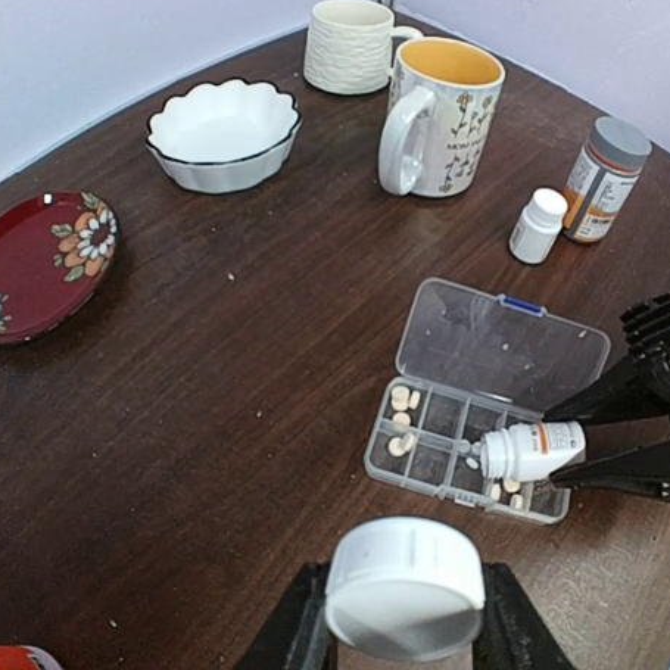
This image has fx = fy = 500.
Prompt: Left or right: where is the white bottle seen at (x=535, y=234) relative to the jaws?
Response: right

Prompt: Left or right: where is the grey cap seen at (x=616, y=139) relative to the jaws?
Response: right

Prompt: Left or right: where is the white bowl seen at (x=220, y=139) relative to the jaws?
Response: left

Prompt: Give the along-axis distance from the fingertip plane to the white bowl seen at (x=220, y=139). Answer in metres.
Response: 0.400 m

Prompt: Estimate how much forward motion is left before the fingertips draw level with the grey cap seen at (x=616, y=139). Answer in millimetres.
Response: 314 mm

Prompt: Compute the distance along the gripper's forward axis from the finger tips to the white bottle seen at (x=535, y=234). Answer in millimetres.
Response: 313 mm

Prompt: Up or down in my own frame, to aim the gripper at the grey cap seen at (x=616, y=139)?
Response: up

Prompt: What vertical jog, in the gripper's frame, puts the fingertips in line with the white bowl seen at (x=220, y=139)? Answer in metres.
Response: up 0.078 m

